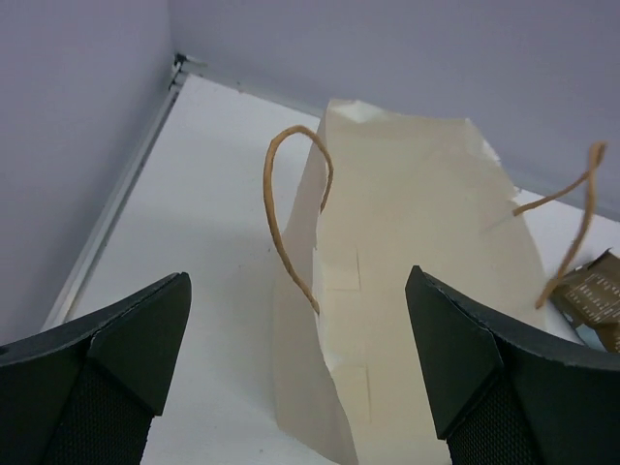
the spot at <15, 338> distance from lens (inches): 17
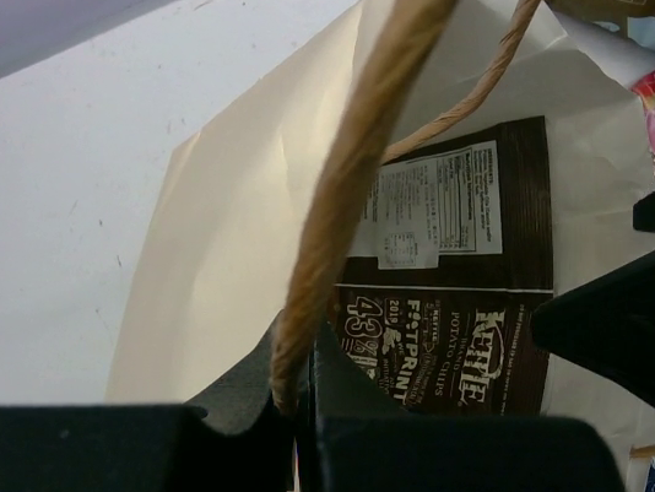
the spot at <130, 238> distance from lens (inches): 19
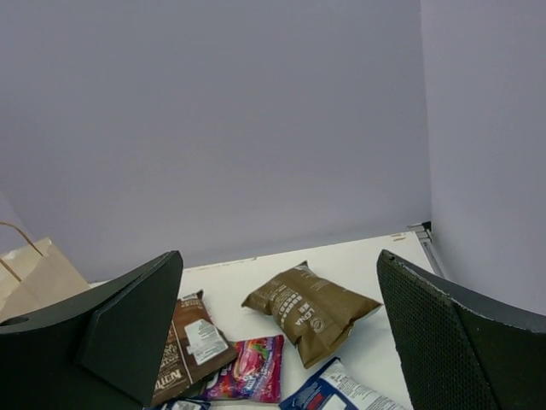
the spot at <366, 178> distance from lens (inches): 34
